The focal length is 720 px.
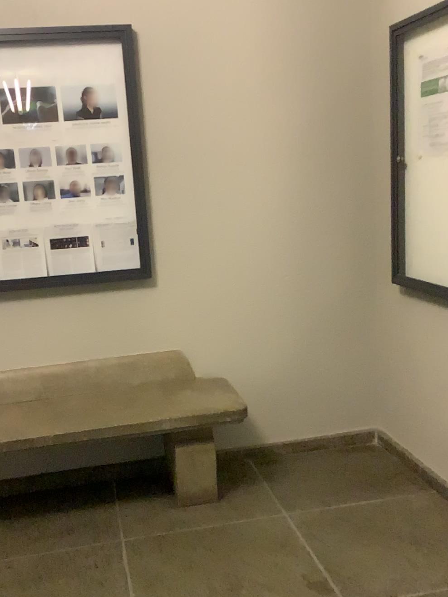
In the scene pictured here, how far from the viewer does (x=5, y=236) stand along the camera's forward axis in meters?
3.22

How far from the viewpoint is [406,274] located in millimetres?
3329

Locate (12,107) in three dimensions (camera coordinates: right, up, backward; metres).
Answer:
(-0.93, 0.84, -3.14)

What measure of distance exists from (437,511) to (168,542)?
3.62 feet

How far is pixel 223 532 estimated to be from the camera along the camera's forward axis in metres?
2.89

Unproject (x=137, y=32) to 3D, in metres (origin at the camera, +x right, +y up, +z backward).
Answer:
(-0.38, 1.19, -3.21)

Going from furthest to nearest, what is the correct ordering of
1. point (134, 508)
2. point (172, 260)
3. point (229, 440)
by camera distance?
point (229, 440)
point (172, 260)
point (134, 508)

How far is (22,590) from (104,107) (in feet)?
6.65

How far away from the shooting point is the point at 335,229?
3558 mm

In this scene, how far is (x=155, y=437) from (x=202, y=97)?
61.9 inches

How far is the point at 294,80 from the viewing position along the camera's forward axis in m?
3.39

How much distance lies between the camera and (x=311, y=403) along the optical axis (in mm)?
3675

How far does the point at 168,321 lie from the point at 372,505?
4.07 ft

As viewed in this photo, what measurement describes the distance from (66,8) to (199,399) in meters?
1.82

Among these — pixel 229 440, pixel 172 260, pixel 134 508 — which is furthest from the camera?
pixel 229 440

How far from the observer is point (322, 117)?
11.3 ft

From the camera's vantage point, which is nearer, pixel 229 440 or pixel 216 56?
pixel 216 56

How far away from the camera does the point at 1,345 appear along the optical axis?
10.9 feet

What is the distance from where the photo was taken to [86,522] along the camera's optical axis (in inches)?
120

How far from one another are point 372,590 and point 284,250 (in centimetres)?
163

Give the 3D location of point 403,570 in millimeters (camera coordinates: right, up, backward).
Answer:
(631, -956, -2561)

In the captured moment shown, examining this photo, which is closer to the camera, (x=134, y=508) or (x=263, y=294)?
(x=134, y=508)
